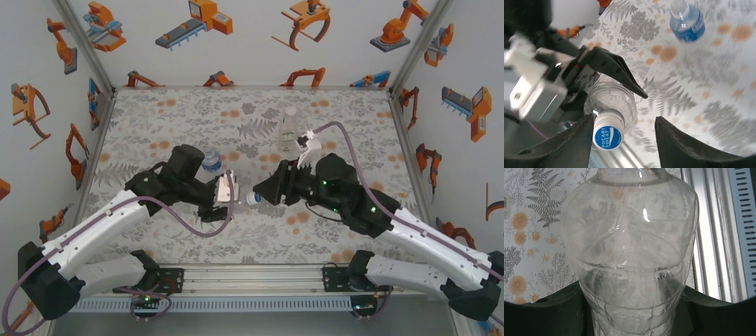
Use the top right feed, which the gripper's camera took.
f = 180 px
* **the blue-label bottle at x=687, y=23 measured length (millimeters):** 91
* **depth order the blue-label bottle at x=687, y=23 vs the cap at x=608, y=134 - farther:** blue-label bottle
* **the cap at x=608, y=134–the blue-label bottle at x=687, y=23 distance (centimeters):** 29
